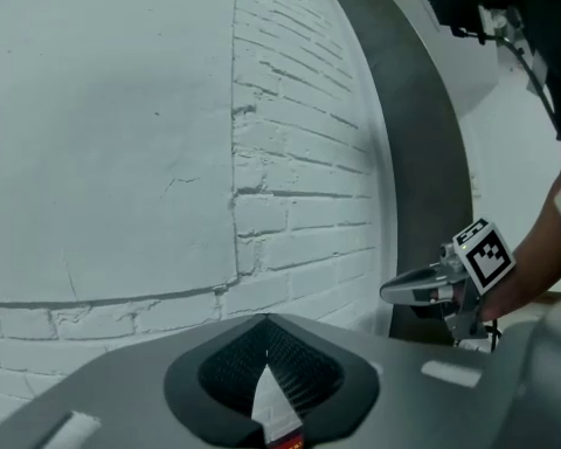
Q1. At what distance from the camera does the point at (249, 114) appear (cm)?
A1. I'd say 26.3 cm.

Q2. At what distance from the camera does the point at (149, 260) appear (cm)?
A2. I'd say 18.1 cm.

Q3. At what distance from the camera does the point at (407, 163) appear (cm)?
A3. I'd say 46.0 cm.

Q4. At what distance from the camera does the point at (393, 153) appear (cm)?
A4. I'd say 48.7 cm.

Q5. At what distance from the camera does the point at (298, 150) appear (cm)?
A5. I'd say 31.8 cm.

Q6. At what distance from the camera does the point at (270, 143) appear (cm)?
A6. I'd say 28.4 cm.

